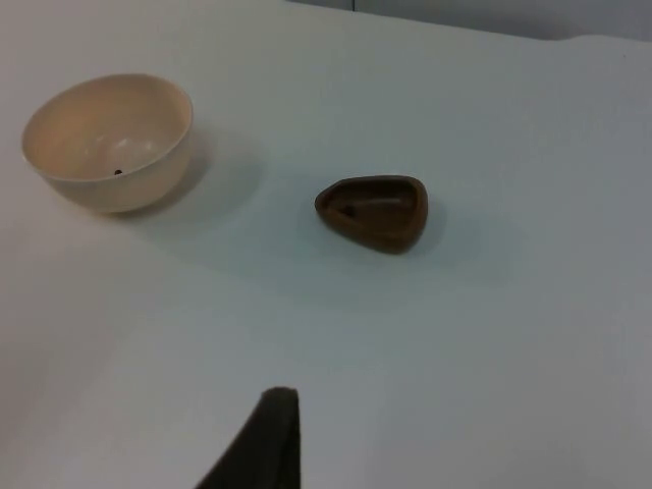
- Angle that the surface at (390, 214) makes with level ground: 5 deg
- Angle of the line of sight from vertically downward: 42 deg
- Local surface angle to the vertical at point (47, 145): 22 deg
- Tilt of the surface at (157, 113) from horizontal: 69 deg
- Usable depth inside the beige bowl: 6.4 centimeters
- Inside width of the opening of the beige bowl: 13.6 centimeters
